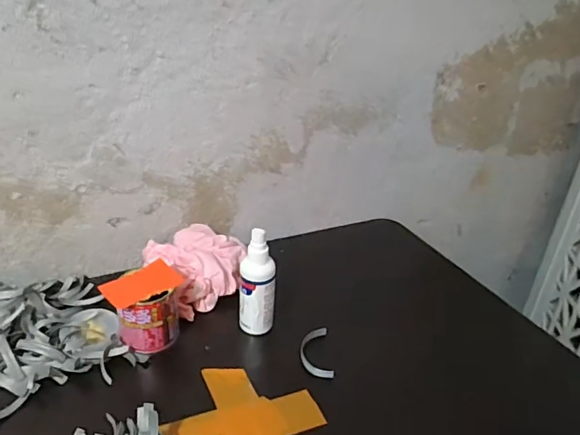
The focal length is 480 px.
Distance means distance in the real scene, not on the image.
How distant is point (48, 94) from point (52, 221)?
15.8cm

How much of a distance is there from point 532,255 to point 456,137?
0.389 metres

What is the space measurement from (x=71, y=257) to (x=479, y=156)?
68.6 cm

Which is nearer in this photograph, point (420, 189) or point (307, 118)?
point (307, 118)

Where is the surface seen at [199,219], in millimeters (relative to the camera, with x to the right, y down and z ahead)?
(-127, 3, 662)

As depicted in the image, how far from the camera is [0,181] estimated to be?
1.713 feet

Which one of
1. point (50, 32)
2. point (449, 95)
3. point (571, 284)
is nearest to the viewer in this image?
point (50, 32)

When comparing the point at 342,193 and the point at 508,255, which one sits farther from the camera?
the point at 508,255

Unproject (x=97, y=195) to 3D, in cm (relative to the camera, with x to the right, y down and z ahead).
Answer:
(-24.2, -2.8, 58.1)

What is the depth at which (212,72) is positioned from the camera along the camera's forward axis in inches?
22.81

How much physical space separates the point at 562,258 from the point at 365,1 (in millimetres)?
576

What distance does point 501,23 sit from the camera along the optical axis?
75.6cm

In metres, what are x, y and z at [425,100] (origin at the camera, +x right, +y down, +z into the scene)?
(0.202, -0.177, 0.754)

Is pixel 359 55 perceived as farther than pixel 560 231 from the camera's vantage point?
No

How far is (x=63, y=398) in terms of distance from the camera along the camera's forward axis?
462 mm

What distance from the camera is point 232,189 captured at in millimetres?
666

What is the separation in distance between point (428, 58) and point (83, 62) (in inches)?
18.80

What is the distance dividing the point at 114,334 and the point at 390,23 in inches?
20.77

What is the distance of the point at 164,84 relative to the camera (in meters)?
0.559

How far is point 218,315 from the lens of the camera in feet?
1.895

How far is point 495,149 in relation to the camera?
0.879m

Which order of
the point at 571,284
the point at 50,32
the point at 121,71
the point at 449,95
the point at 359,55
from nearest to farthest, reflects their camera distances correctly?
the point at 50,32
the point at 121,71
the point at 359,55
the point at 449,95
the point at 571,284

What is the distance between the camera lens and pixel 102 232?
609mm
